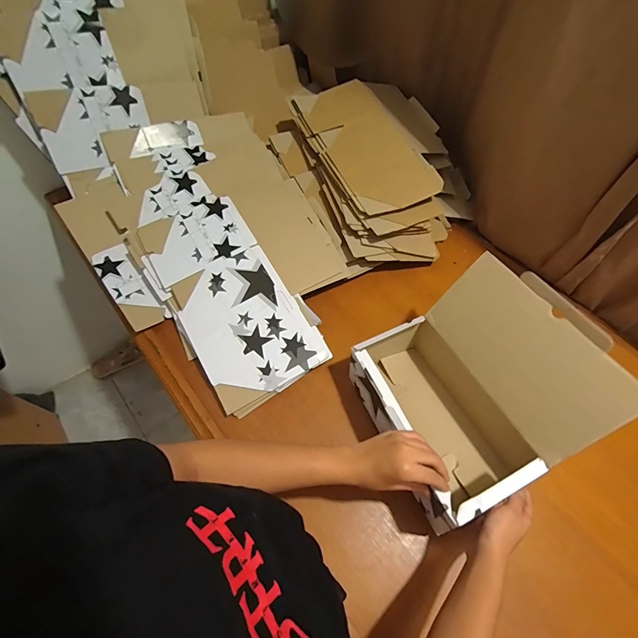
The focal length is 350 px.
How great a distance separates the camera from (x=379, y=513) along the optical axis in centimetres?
53.4

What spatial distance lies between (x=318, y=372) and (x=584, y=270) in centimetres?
57.5

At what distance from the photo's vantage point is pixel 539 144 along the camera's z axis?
0.607 meters

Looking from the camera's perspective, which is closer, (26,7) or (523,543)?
(523,543)

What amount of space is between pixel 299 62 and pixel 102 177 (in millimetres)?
634

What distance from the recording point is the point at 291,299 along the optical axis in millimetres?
669

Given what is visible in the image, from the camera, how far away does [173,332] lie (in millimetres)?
678

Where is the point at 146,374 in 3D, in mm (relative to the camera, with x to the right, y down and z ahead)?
(-705, 228, 1420)

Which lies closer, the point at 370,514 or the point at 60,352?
the point at 370,514

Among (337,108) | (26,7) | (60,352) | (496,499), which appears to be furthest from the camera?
(60,352)

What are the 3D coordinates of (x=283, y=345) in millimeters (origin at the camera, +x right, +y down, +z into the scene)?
(-64, 48, 634)

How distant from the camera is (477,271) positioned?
54.0cm

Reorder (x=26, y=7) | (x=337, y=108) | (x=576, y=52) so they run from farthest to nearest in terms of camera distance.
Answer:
1. (x=337, y=108)
2. (x=26, y=7)
3. (x=576, y=52)

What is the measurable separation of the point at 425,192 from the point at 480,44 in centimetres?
34.8

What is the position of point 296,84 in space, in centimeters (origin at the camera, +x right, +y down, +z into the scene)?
(-6.2, -66.2, 98.1)

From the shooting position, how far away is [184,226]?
71.5 cm

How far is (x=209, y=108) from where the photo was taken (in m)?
0.830

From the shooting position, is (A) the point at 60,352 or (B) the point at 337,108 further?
(A) the point at 60,352

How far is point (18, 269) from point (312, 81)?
39.37 inches

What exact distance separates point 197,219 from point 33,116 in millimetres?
332

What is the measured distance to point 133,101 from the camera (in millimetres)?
719

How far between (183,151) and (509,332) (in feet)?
2.495

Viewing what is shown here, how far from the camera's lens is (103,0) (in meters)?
0.638
